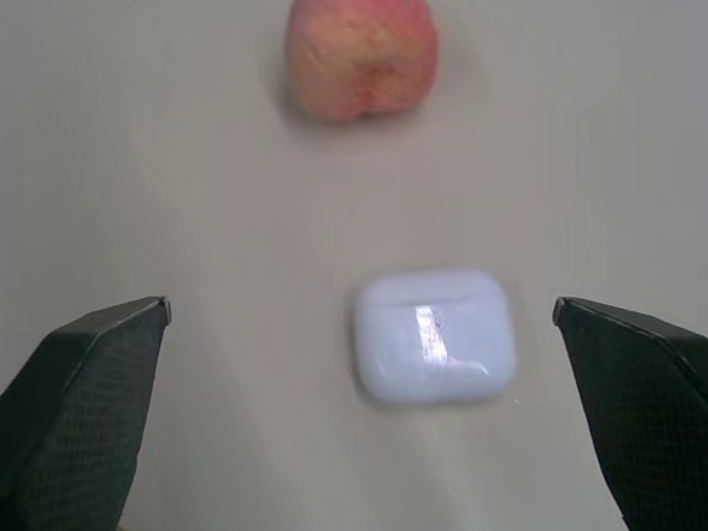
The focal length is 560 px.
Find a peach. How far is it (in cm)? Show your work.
Location: (359, 31)
Edge pixels: (285, 43), (436, 43)
Apparent size = 436 - 285 = 151 px
Actual size ~ 5.7 cm
Distance from the camera = focal length * actual size / apparent size = 560 * 5.7 / 151 = 21.1 cm
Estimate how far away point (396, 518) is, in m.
0.18
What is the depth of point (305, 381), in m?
0.20
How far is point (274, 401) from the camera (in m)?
0.20
